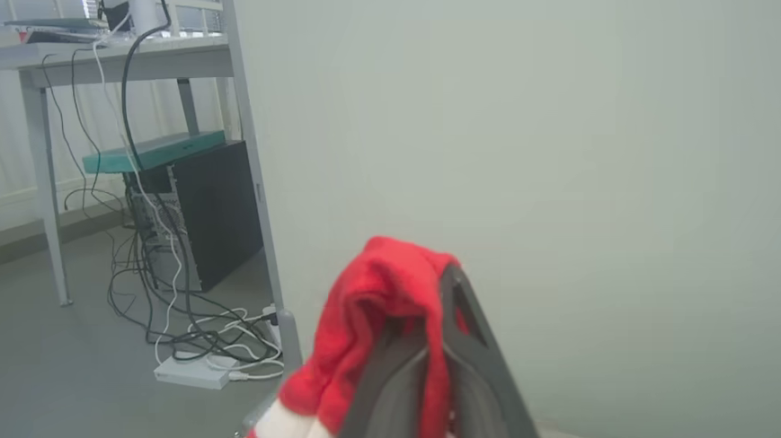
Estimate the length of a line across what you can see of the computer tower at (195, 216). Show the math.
True size: about 41.3 cm
Endpoints: (183, 157), (211, 287)
Apparent size = sqrt((211 - 183)^2 + (287 - 157)^2) = 133 px
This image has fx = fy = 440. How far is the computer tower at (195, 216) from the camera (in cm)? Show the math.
Distance = focal length * true size / apparent size = 440 * 41.3 / 133 = 136.6 cm
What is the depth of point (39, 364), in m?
1.09
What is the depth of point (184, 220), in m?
1.29
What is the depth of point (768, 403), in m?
0.57
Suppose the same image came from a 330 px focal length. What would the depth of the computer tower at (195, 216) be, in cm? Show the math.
Distance = focal length * true size / apparent size = 330 * 41.3 / 133 = 102.5 cm
